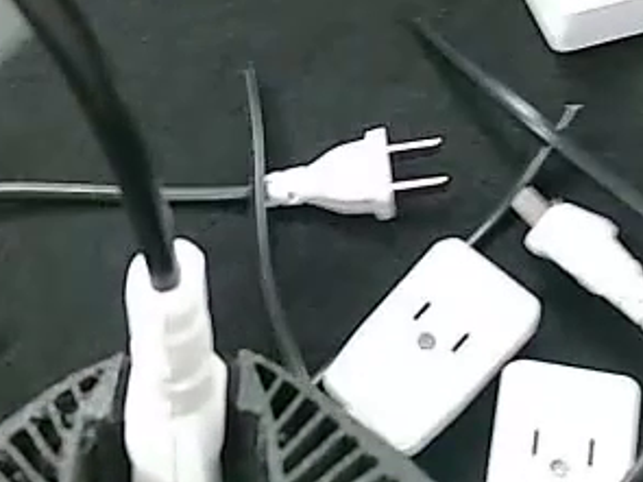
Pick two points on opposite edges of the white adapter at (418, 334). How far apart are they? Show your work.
Actual span ≈ 3.1 cm
Edge pixels: (382, 301), (481, 390)
Span in pixels = sqrt((481 - 382)^2 + (390 - 301)^2) = 133 px
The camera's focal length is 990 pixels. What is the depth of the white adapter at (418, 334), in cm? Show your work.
Distance = focal length * actual span / span in pixels = 990 * 3.1 / 133 = 23.1 cm
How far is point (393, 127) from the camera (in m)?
0.29
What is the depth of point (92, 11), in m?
0.33
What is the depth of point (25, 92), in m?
0.32
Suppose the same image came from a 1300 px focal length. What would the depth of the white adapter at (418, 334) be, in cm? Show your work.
Distance = focal length * actual span / span in pixels = 1300 * 3.1 / 133 = 30.3 cm
